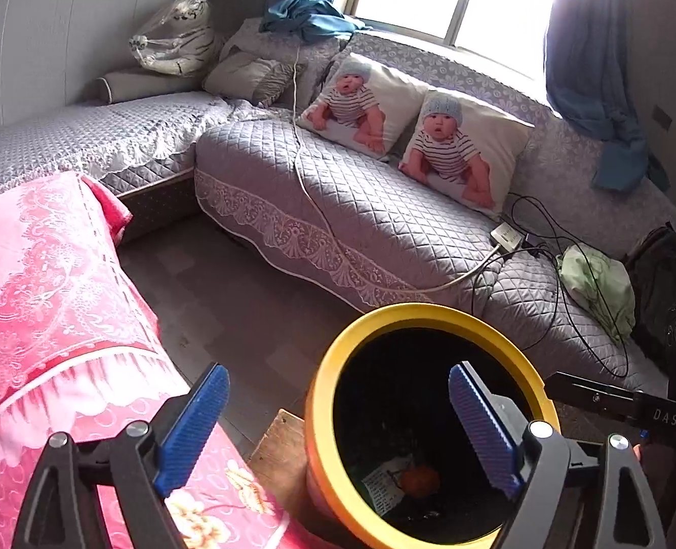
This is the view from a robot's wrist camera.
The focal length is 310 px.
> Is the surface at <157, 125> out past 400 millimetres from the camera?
Yes
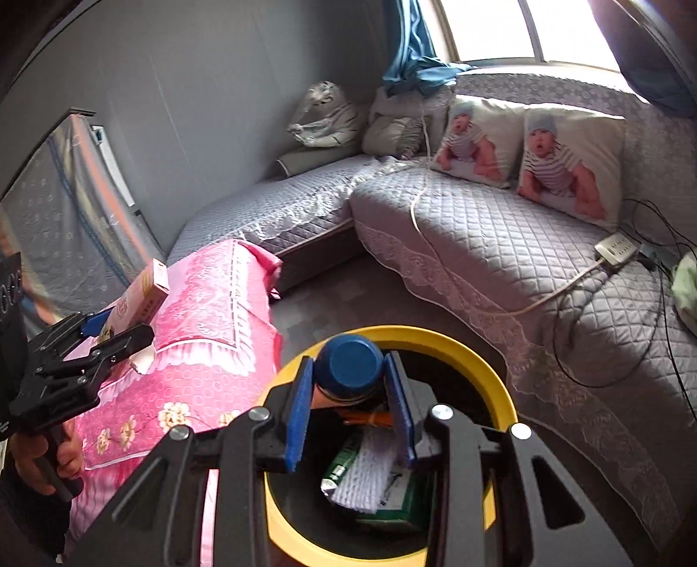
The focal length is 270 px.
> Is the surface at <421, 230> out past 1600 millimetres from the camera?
No
